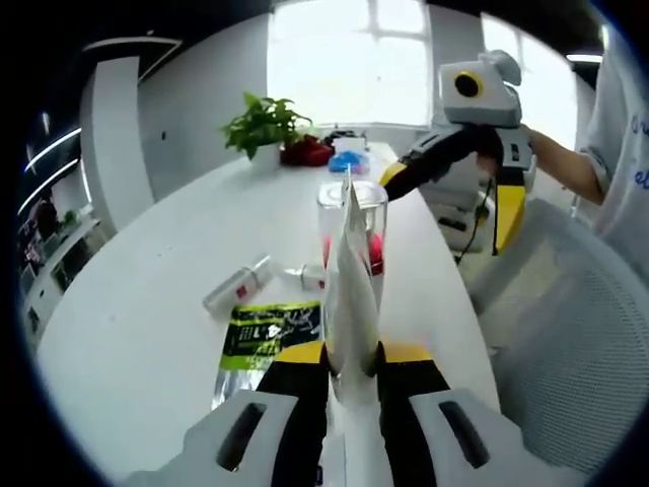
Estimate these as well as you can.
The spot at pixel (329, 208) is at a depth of 108 millimetres.
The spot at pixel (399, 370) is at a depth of 78 millimetres.
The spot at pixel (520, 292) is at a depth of 202 millimetres.
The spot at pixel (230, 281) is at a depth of 258 millimetres.
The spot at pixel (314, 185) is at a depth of 661 millimetres.
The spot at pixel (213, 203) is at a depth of 597 millimetres.
